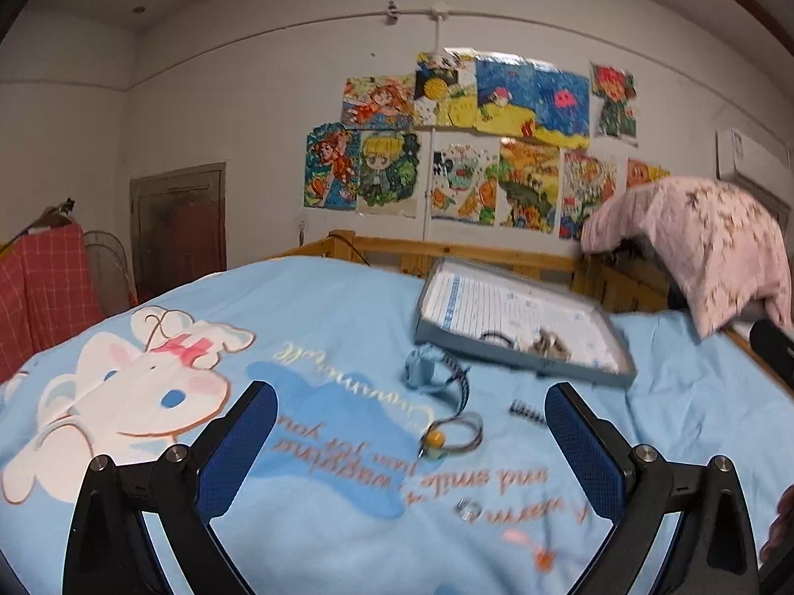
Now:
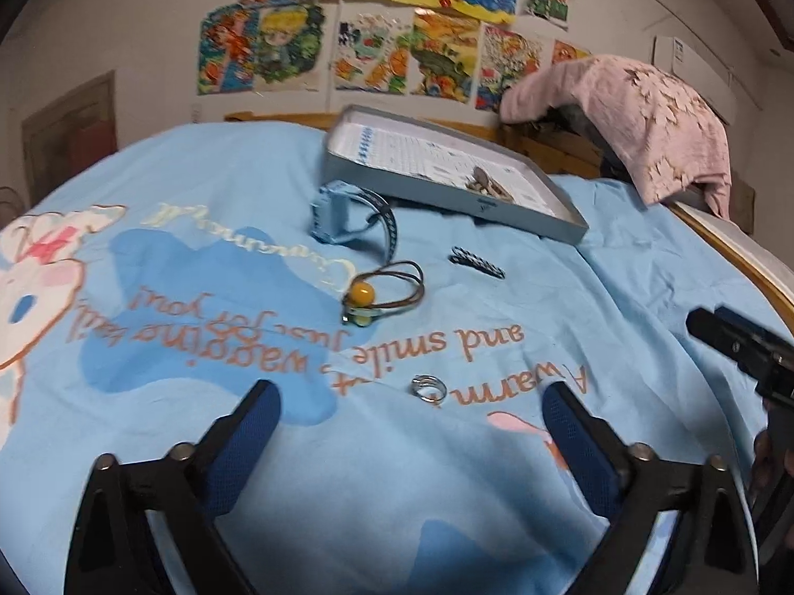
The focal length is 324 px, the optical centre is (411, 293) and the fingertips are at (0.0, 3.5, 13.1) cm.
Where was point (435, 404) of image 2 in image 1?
[470, 520]
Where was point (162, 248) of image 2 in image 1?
[290, 382]
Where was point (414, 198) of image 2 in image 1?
[488, 357]
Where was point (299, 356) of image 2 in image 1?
[385, 477]
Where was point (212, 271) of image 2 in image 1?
[326, 405]
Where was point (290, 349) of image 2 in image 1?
[379, 471]
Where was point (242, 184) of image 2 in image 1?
[352, 333]
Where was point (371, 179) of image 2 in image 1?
[454, 341]
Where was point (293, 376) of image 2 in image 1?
[379, 490]
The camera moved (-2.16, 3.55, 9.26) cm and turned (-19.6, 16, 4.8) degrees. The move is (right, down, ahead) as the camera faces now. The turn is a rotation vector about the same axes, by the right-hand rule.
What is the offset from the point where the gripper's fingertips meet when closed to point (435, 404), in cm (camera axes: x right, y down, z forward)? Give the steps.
In image 1: (470, 520)
Lens distortion: too large to triangulate
Depth by eye ≈ 17.3 cm
Right of the camera ≈ 1.3 cm
Down from the camera ≈ 6.2 cm
From the fingertips = (right, down, depth) − fingertips = (1.3, 6.2, 17.3) − (0.0, 3.5, 13.1) = (1.3, 2.7, 4.2) cm
Would closing now pinch that exact spot? no
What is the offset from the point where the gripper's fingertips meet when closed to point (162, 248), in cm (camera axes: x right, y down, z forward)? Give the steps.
In image 1: (290, 382)
Lens distortion: too large to triangulate
Depth by eye ≈ 17.7 cm
Right of the camera ≈ -17.7 cm
Down from the camera ≈ -3.2 cm
From the fingertips = (right, down, depth) − fingertips = (-17.7, -3.2, 17.7) − (0.0, 3.5, 13.1) = (-17.7, -6.7, 4.6) cm
Would closing now pinch that exact spot? no
